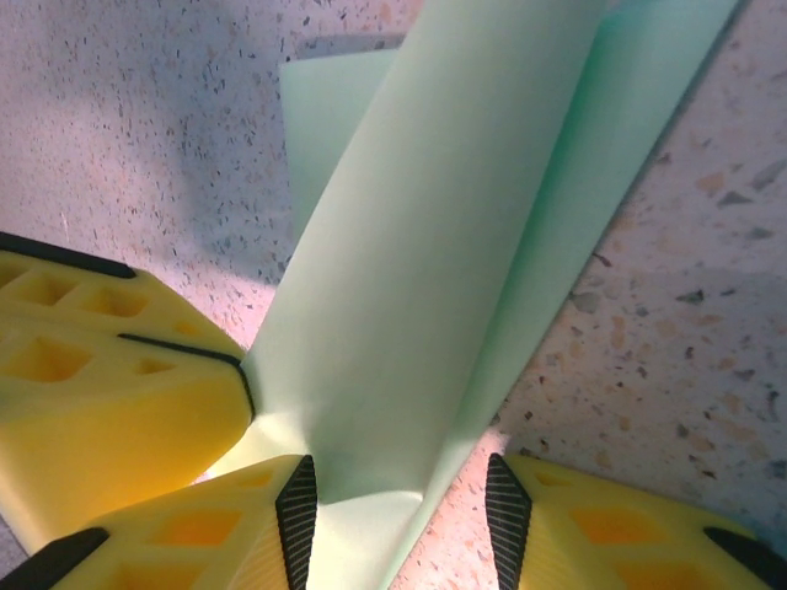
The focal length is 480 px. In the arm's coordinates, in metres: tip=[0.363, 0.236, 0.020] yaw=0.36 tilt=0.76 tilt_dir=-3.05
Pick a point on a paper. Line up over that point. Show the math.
Paper: at (364, 350)
Where the gripper would land: (424, 463)
Gap right in the image ~ -0.008 m
Gap up in the image ~ 0.025 m
Image right, in the arm's axes = (cos(yaw), sin(yaw)) = (cos(0.36), sin(0.36)) = (0.936, 0.352)
Image up, in the arm's axes = (-sin(yaw), cos(yaw)) = (-0.352, 0.936)
Move = gap right * image right + gap up * image up = -0.008 * (0.936, 0.352) + 0.025 * (-0.352, 0.936) = (-0.016, 0.021) m
Goal = tip + move = (0.363, 0.236) + (-0.016, 0.021) = (0.347, 0.257) m
Length of the move = sqrt((-0.016)**2 + 0.021**2) = 0.026 m
Lined up before moving (within 0.02 m)? 0.026 >= 0.02, so no
